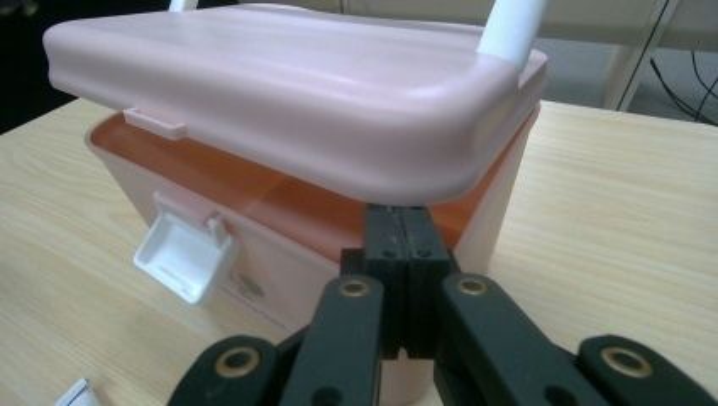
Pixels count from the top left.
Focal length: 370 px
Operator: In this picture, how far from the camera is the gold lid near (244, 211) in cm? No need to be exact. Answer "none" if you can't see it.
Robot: none
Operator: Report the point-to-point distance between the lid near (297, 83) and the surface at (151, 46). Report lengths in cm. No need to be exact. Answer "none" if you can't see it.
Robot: roughly 9cm
